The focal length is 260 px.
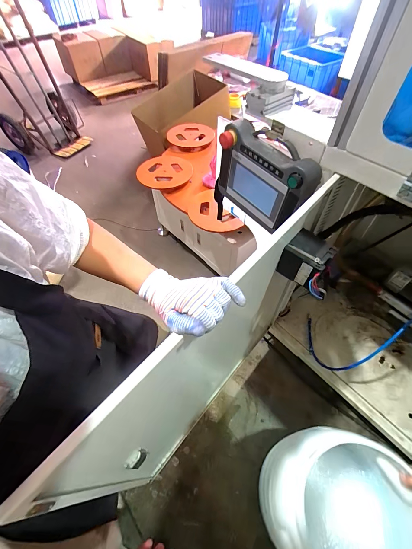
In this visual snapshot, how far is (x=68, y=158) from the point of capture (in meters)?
2.33

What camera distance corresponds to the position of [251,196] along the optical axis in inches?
29.48

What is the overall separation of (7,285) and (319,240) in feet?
1.96

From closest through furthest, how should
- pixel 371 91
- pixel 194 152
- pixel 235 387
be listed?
1. pixel 371 91
2. pixel 235 387
3. pixel 194 152

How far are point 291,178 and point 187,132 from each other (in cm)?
113.2

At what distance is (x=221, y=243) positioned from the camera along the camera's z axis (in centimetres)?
121.6

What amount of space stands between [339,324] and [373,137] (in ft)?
2.91

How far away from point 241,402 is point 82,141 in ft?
8.55

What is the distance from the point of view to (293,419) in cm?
107.8

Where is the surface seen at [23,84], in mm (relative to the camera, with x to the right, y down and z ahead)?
(-1487, -1554, 2089)

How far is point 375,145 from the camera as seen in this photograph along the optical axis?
1.600 ft

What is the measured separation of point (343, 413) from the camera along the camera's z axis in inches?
42.37

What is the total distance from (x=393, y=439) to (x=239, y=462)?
1.887 ft

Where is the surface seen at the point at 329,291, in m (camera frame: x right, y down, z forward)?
(0.585, 0.079, 1.213)

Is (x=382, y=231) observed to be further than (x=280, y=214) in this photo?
Yes

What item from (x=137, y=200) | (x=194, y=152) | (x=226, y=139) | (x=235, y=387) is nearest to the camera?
(x=226, y=139)

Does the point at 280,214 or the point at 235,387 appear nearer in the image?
the point at 280,214

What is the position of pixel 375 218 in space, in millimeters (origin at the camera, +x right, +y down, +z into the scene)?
(827, -276, 1251)

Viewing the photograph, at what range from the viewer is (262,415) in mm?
1095

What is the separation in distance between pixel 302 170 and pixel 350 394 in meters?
0.88

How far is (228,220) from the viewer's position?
42.04 inches

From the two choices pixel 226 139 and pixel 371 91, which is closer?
pixel 371 91

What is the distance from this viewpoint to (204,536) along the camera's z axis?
880 mm
